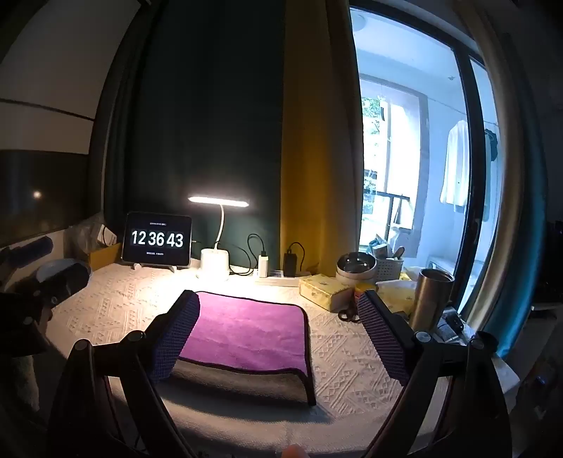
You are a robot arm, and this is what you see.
Between the towel located at <246, 331> and the spot at pixel <388, 61>, the more distant from the lens is the spot at pixel <388, 61>.
Along the camera's viewing axis, the spot at pixel <211, 225> is 73 cm out.
Looking through the camera, the spot at pixel <147, 251> is about 64 cm away.
In camera coordinates, the spot at pixel <368, 124> has a depth of 216 cm.
The estimated depth of the spot at pixel <165, 383> from the camera is 23 cm.
